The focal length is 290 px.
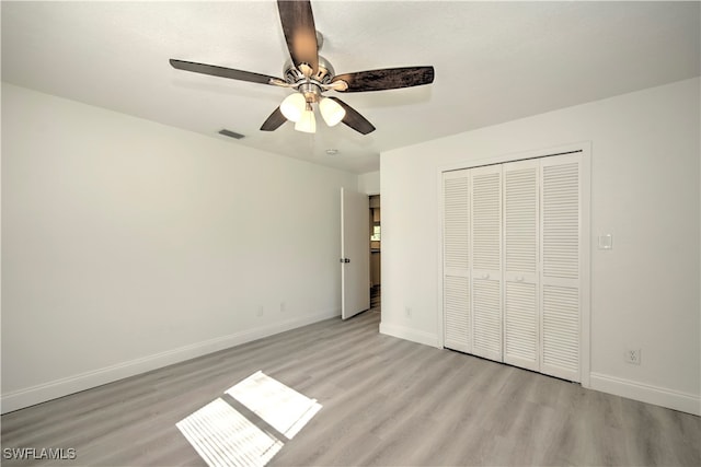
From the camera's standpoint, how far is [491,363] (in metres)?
2.98

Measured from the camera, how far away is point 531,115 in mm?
2756

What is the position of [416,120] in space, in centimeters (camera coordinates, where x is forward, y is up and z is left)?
(285, 112, -66)

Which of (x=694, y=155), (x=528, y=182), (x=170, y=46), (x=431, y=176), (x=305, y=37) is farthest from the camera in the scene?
(x=431, y=176)

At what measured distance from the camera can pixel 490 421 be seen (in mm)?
2039

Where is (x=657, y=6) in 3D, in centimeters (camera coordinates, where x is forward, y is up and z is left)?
(144, 114, -154)

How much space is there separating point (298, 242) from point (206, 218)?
1.36 metres

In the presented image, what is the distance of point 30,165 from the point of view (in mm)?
2260

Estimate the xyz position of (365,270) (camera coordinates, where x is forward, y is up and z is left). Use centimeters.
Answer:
(496, -64, -26)

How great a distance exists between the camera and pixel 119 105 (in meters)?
2.52

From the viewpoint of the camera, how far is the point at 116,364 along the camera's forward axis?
2650 mm

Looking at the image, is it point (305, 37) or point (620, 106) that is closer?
point (305, 37)

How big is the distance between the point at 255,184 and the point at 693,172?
4111 mm

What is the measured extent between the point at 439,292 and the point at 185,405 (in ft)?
8.86

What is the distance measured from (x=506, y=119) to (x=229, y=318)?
3762mm

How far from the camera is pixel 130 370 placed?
2713 millimetres

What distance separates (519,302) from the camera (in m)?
2.87

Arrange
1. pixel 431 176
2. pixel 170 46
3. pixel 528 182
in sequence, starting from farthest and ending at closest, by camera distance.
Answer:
pixel 431 176
pixel 528 182
pixel 170 46

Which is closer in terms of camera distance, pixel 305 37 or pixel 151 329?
pixel 305 37

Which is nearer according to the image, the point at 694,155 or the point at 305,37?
the point at 305,37

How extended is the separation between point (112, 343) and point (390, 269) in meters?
3.06

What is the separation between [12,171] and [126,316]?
1.44m

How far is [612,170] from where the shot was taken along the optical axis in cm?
240
